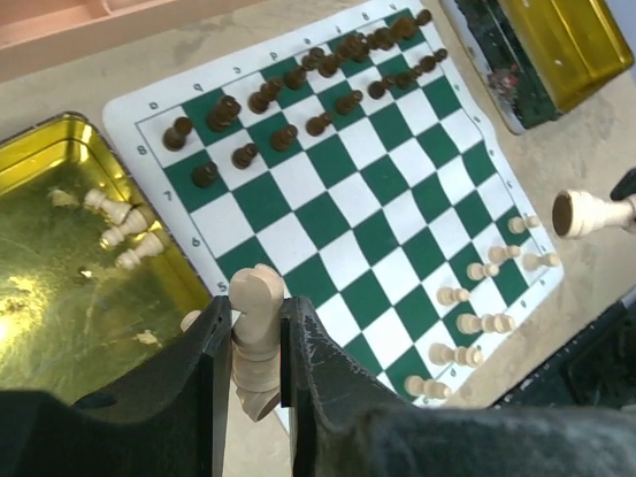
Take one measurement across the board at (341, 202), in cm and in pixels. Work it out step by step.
Actual span: about 32.4 cm
Endpoints: (251, 47), (447, 385)
Apparent span = sqrt((447 - 251)^2 + (385 - 47)^2) = 391 px
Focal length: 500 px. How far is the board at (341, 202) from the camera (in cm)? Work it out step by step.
Distance = focal length * actual span / apparent span = 500 * 32.4 / 391 = 41.4 cm
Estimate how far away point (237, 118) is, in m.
0.379
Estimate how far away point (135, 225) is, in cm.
31.5
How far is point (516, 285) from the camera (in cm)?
47.3
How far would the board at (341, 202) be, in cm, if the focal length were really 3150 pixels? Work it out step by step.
Distance = focal length * actual span / apparent span = 3150 * 32.4 / 391 = 261.0 cm
